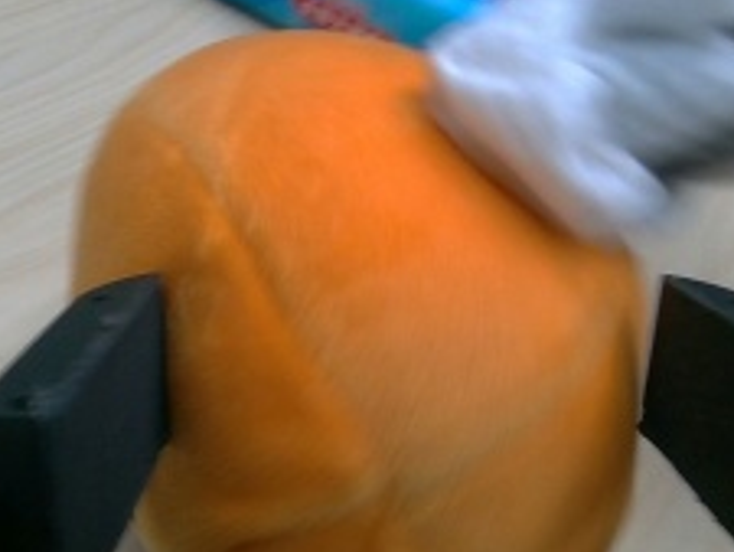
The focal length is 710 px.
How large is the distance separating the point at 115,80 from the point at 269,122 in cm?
25.8

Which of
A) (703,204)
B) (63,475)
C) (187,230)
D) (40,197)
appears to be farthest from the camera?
(703,204)

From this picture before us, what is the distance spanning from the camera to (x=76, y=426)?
2.60 inches

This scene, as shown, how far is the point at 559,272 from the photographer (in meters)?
0.104

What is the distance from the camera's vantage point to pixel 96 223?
0.332 feet

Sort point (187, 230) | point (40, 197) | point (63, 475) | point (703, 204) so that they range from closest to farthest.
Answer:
1. point (63, 475)
2. point (187, 230)
3. point (40, 197)
4. point (703, 204)

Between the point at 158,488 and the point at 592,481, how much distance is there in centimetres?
6.3

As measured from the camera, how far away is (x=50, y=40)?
328 mm

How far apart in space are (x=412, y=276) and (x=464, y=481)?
0.031 meters

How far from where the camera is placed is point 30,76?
305 millimetres

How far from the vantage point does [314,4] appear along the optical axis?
13.70 inches

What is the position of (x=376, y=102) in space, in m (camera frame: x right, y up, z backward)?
(0.001, 0.027, -0.109)

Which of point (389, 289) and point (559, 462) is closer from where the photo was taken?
point (389, 289)

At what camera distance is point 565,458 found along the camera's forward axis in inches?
4.04

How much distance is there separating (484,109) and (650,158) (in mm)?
23

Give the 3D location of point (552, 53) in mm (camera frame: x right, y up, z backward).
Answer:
(24, 29, -92)

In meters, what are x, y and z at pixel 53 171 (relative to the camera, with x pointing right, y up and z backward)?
(-0.120, 0.040, -0.267)

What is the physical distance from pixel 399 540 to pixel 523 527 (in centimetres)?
2.8

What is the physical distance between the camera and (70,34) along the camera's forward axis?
336 mm

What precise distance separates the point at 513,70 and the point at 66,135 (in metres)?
0.238

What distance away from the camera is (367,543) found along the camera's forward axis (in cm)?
8.1

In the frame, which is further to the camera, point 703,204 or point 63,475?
point 703,204

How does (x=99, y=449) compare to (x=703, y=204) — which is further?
(x=703, y=204)
